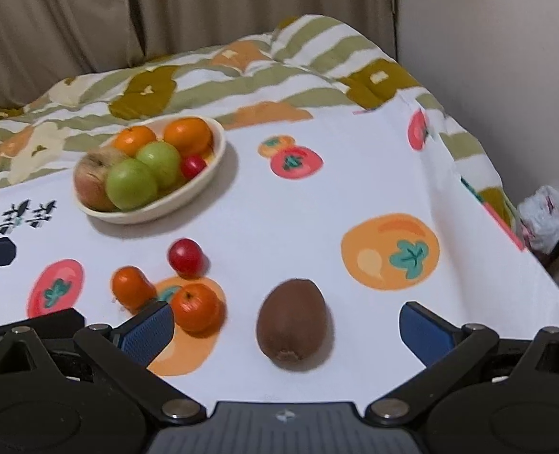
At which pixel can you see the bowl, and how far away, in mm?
[202, 182], 355 mm

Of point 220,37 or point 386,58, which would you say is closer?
point 386,58

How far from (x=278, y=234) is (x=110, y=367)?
0.872 feet

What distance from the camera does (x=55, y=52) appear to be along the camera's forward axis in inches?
45.11

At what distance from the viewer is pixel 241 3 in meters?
1.20

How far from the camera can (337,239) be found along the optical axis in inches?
12.50

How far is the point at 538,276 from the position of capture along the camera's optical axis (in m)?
0.19

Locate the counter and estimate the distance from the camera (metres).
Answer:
[326,213], 0.341 metres

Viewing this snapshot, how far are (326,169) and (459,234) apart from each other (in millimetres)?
172

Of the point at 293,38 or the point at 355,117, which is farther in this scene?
the point at 293,38

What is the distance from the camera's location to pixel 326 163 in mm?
395

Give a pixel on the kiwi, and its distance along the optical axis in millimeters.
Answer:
(292, 325), 228 millimeters

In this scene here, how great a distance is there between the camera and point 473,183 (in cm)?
55.5

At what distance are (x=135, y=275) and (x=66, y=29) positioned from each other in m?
1.43

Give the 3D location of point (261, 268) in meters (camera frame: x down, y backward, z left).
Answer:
(0.035, -0.307, 0.016)

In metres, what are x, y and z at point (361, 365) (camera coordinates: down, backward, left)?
(0.098, -0.233, -0.057)

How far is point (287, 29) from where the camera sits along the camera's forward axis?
110.2 cm

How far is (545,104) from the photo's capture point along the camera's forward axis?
0.60 m

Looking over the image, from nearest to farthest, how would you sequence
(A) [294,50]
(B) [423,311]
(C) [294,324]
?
(B) [423,311]
(C) [294,324]
(A) [294,50]

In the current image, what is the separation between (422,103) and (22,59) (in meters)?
1.62
